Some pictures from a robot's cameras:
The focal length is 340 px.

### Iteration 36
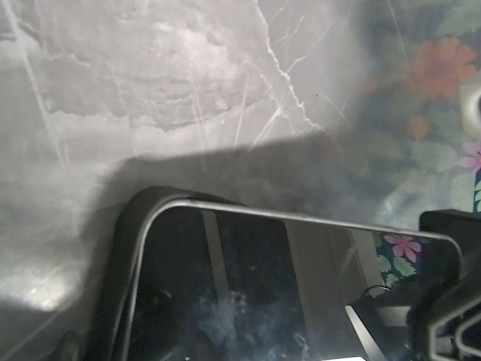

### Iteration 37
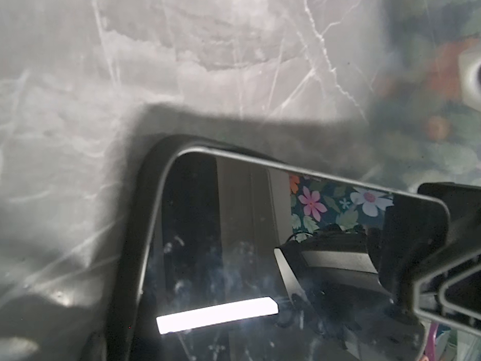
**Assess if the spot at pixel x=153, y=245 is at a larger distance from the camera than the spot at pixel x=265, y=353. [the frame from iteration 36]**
Nope

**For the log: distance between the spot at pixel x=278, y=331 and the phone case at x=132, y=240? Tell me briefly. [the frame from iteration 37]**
Around 0.066 m.

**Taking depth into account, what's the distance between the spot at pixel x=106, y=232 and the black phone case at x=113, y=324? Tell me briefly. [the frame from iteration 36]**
0.024 m

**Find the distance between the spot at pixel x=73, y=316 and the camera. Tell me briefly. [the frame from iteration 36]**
Looks like 0.092 m.

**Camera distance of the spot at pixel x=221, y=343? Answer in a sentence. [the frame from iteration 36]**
It's about 0.115 m away.

